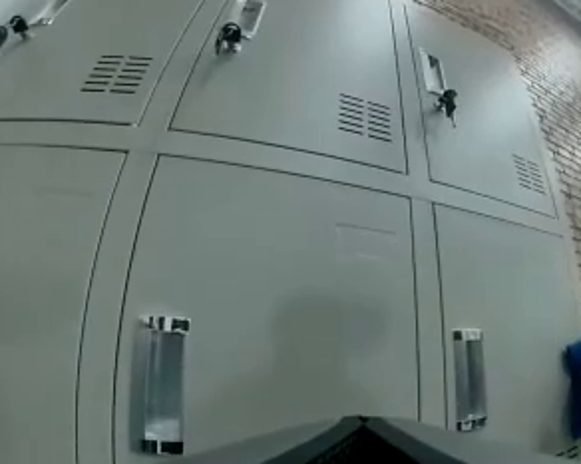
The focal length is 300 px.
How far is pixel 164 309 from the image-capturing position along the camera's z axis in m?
0.239

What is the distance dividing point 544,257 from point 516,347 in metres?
0.153

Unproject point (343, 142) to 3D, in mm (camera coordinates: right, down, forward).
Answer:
(56, -102, 333)

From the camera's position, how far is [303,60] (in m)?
0.376

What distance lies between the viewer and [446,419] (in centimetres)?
22.8

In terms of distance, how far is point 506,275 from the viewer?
0.992ft

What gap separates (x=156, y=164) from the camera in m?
0.288

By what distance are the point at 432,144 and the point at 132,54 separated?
0.387 metres

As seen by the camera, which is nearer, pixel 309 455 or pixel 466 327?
pixel 309 455

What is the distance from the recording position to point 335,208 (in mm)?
298

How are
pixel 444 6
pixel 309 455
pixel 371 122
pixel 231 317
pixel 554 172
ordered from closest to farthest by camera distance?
1. pixel 309 455
2. pixel 231 317
3. pixel 371 122
4. pixel 554 172
5. pixel 444 6

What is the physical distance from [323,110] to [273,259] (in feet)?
0.628

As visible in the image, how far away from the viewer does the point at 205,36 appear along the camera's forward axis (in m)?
0.367

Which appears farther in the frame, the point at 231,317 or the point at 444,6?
the point at 444,6

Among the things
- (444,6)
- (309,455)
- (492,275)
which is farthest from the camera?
(444,6)

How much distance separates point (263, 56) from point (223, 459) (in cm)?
40.9

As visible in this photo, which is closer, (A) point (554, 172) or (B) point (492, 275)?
(B) point (492, 275)

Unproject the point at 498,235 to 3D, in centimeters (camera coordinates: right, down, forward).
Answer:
(26.1, -0.2, 32.3)

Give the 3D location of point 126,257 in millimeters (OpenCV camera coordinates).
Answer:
(-139, 19, 251)

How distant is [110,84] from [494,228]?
486 millimetres

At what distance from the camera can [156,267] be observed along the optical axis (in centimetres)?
25.1

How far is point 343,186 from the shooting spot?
310mm

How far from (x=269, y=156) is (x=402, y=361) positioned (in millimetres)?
240
